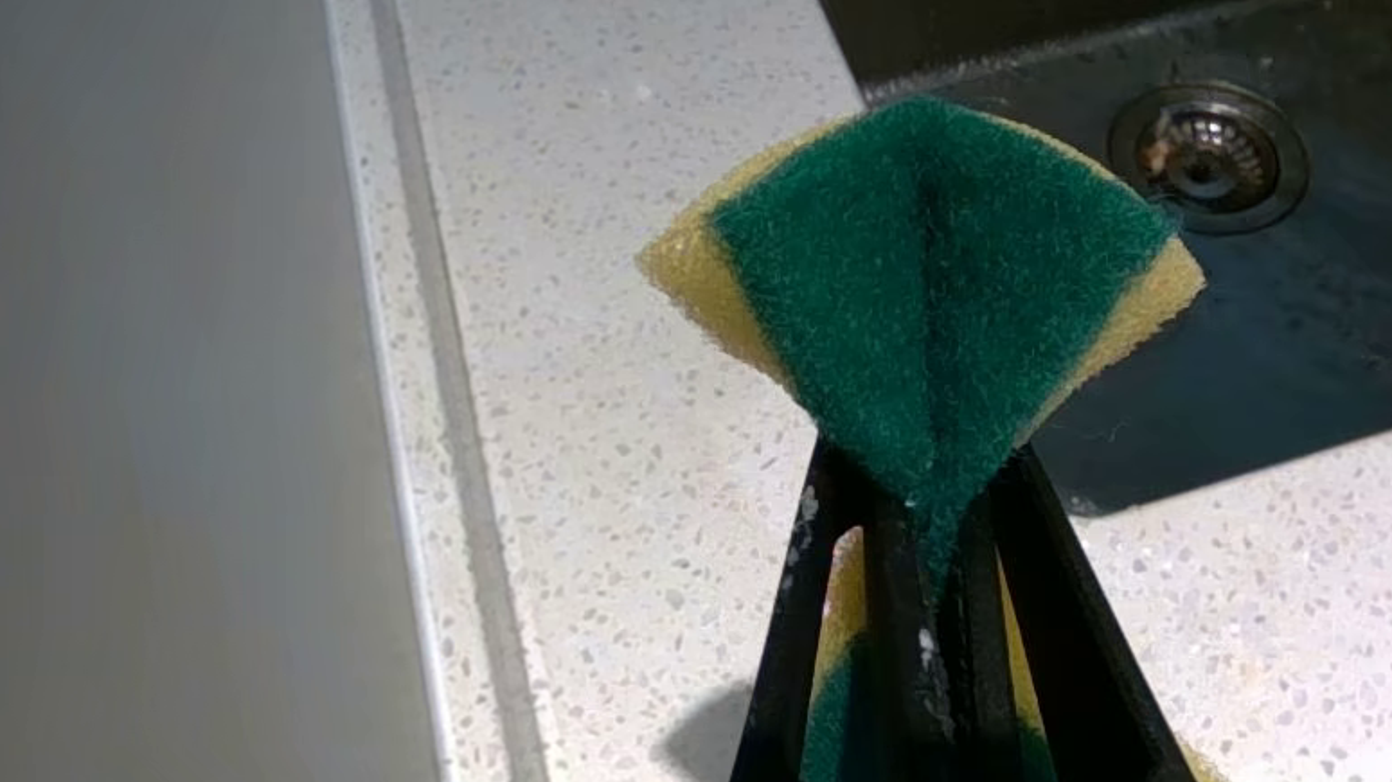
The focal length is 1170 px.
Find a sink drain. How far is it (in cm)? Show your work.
Location: (1211, 159)
Endpoints: (1141, 97), (1289, 211)
Size in pixels = √((1289 − 1141)² + (211 − 97)²) = 187 px
Physical size ≈ 11.5 cm
Distance from the camera = focal length × physical size ÷ size in pixels = 1170 × 11.5 ÷ 187 = 72.0 cm
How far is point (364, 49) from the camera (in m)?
0.382
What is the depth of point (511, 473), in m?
0.353
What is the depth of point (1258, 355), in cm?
63.2
